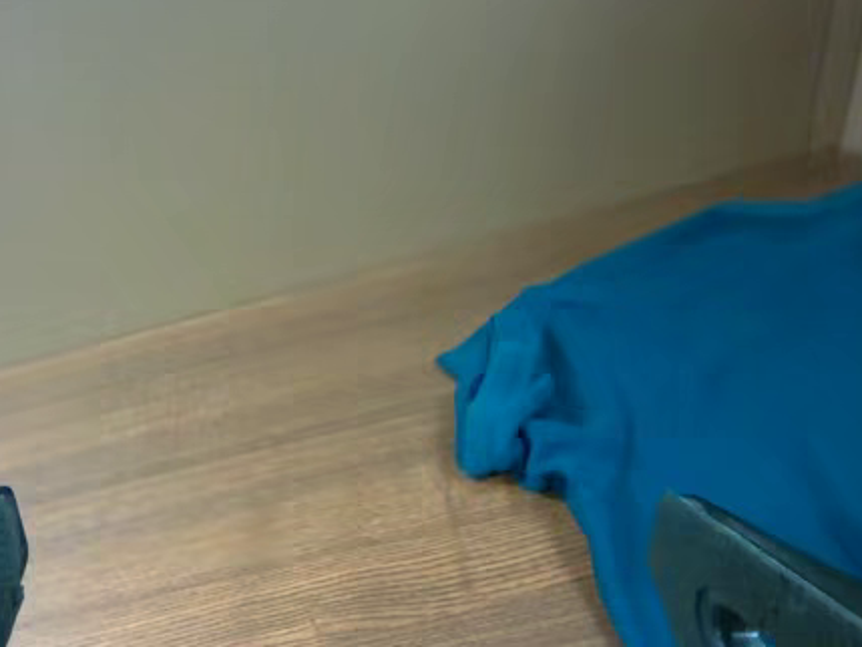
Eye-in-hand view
Sideways distance, fingertips to the garment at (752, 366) (cm)? Use a full sentence. Answer: Measured sideways from the fingers, the position of the garment is 23.4cm to the right.
Guess how far the garment is from the lens. (in cm) Use a full sentence. Answer: The camera sees the garment at a depth of 38.0cm.
